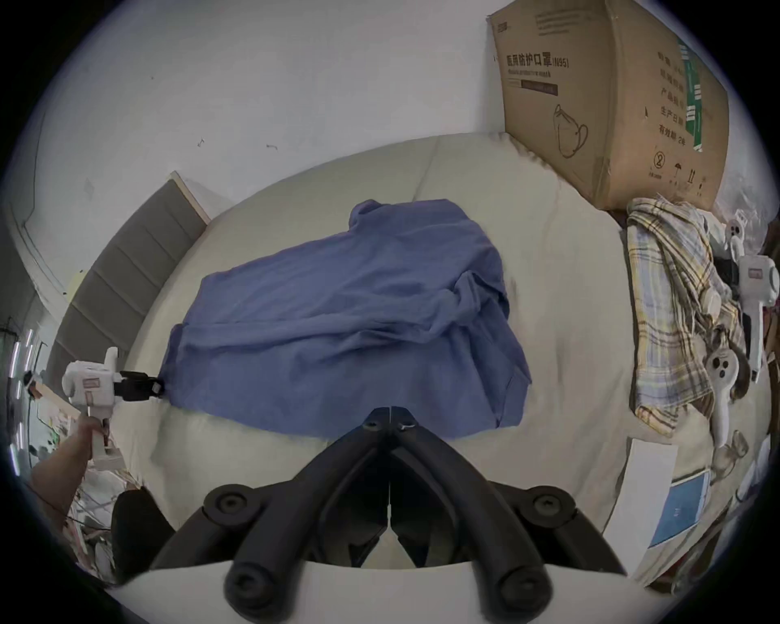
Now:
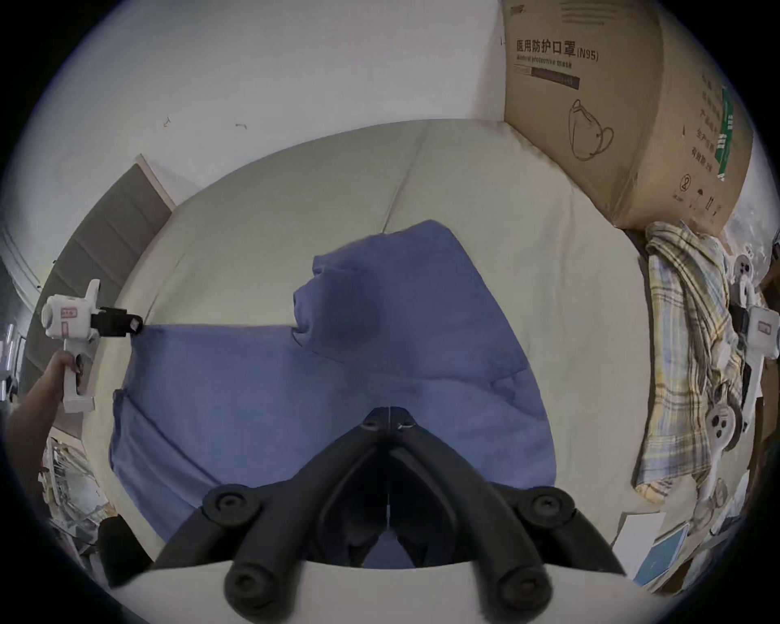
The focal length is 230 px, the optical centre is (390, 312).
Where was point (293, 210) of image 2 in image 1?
[331, 214]
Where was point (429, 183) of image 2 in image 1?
[439, 188]
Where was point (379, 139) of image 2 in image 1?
[397, 155]
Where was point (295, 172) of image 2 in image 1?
[327, 185]
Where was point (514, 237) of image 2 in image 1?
[506, 221]
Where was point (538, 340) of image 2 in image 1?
[525, 287]
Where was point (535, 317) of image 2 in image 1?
[522, 273]
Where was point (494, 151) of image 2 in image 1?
[494, 159]
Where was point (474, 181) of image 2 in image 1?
[475, 184]
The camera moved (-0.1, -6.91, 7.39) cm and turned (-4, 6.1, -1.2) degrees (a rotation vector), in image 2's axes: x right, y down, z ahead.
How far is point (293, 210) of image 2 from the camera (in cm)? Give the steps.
In image 1: (331, 214)
Lens distortion: too large to triangulate
Depth ≈ 35.5 cm
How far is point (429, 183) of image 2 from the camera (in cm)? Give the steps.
In image 1: (439, 188)
Lens distortion: too large to triangulate
Depth ≈ 33.2 cm
